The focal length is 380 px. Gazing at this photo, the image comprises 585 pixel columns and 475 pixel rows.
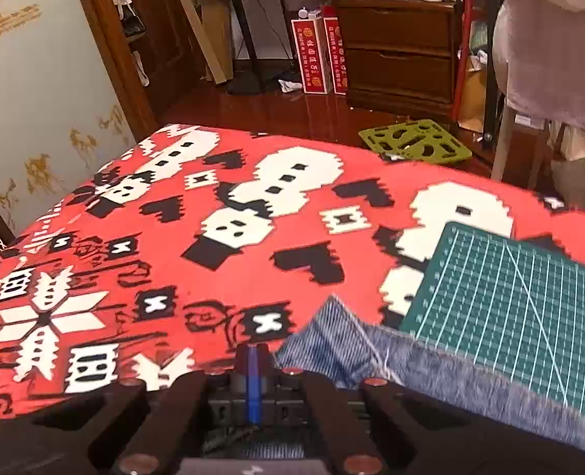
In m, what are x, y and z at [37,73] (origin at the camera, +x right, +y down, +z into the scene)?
(-0.882, -0.607, 1.045)

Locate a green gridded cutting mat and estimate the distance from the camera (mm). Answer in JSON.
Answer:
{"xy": [538, 319], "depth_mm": 162}

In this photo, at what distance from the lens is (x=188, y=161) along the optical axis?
13.10 inches

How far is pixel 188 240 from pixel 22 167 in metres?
1.265

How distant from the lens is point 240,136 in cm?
35.5

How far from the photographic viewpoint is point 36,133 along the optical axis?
1115 mm

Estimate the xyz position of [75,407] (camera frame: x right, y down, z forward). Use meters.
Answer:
(-0.045, 0.036, 0.065)

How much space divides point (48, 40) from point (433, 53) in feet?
4.559

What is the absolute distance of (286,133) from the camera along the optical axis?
4.905ft

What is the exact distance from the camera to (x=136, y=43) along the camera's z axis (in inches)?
65.01

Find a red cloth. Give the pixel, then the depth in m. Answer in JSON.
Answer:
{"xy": [173, 252], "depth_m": 0.238}

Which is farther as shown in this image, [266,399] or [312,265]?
[312,265]

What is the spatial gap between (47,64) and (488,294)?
4.820 ft

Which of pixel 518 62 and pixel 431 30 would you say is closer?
pixel 518 62

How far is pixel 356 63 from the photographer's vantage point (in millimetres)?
1474

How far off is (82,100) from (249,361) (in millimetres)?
1483

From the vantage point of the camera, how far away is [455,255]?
203 mm

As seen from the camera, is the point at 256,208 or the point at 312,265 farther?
the point at 256,208

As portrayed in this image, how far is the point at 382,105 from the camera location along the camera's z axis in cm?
149.0
